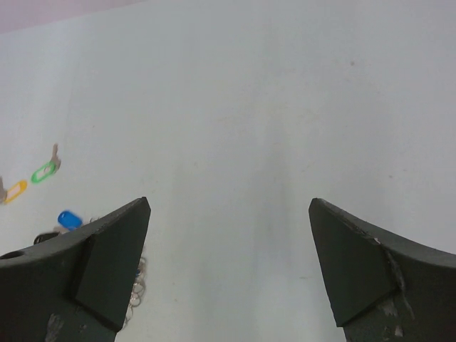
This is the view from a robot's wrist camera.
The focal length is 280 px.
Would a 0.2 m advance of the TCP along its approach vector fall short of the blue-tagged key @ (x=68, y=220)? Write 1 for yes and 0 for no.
0
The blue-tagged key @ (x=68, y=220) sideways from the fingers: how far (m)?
left by 0.253 m
